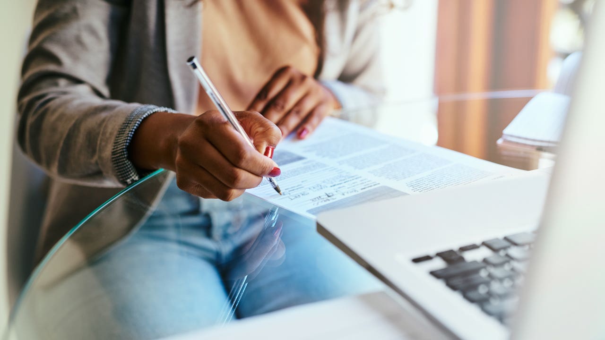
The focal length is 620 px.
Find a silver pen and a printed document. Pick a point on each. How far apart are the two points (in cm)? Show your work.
Silver pen: at (222, 105), depth ≈ 52.0 cm
Printed document: at (363, 168), depth ≈ 61.9 cm
Offset in the image plane ≈ 13.8 cm
Depth offset = 61.9 - 52.0 = 9.9 cm
Total distance = √(offset in the image plane² + depth offset²) = √(13.8² + 9.9²) = 17.0 cm
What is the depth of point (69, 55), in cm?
81.6
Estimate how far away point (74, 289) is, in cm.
55.3
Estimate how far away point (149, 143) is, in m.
0.626
